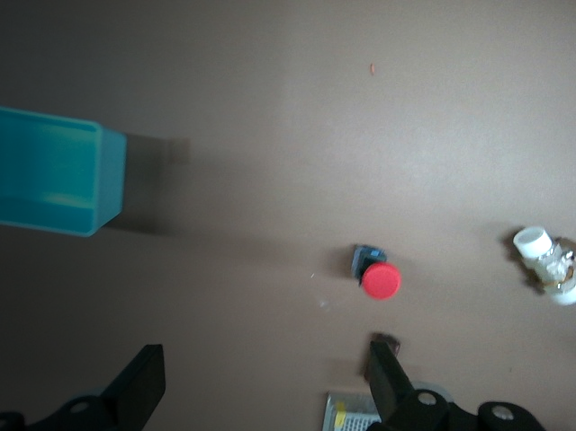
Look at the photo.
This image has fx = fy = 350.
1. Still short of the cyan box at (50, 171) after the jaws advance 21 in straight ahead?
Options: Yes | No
No
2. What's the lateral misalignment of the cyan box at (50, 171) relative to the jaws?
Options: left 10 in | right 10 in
left 10 in
